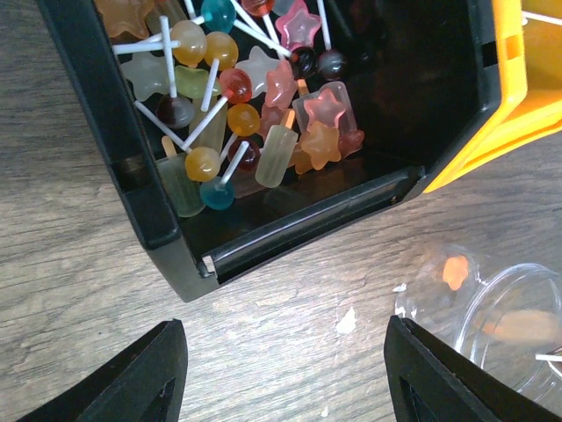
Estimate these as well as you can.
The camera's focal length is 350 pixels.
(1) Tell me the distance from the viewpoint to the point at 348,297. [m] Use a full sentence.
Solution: The point at 348,297 lies at roughly 0.20 meters from the camera.
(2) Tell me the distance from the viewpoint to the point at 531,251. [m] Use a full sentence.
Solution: The point at 531,251 lies at roughly 0.26 meters from the camera.
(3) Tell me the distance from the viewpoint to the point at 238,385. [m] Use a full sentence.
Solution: The point at 238,385 lies at roughly 0.18 meters from the camera.
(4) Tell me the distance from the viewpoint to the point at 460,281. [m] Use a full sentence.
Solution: The point at 460,281 lies at roughly 0.24 meters from the camera.
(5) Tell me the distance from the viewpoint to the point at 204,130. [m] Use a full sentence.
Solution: The point at 204,130 lies at roughly 0.14 meters from the camera.
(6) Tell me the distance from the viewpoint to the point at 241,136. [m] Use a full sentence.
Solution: The point at 241,136 lies at roughly 0.15 meters from the camera.
